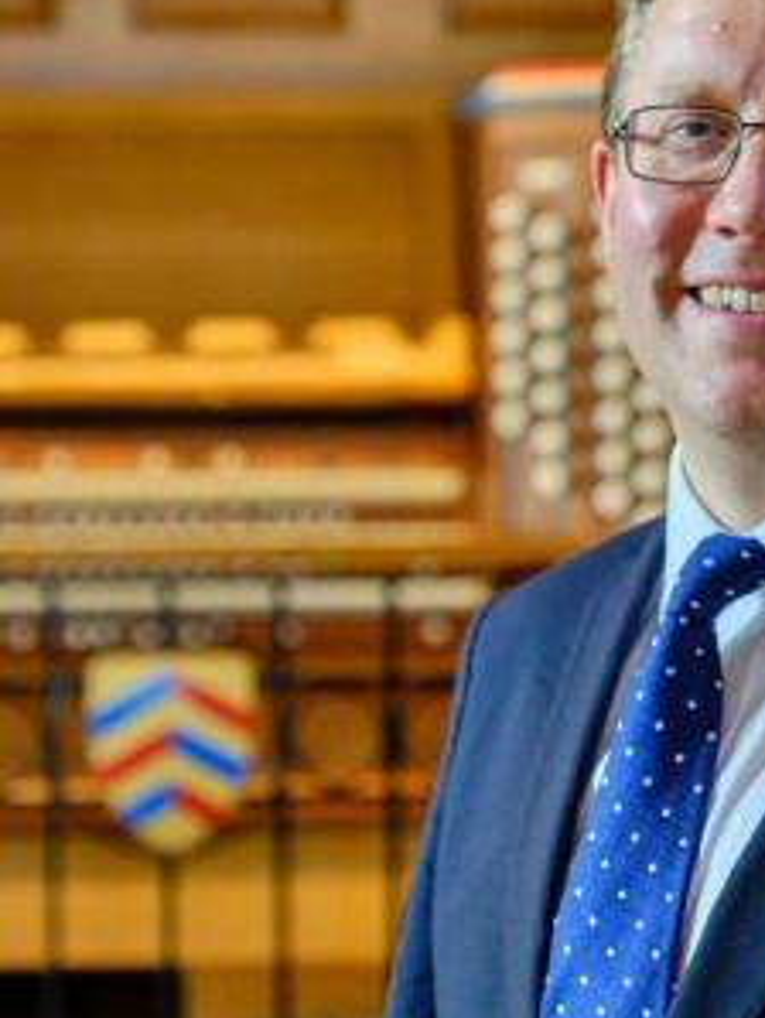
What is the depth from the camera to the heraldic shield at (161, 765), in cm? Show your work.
Opposite edges: (171, 652), (171, 855)
Actual size parallel to the image plane ≈ 19.3 cm
Size in pixels = 855 - 652 = 203 px
Focal length ≈ 4730 px
Distance = focal length * actual size / size in pixels = 4730 * 19.3 / 203 = 449.7 cm
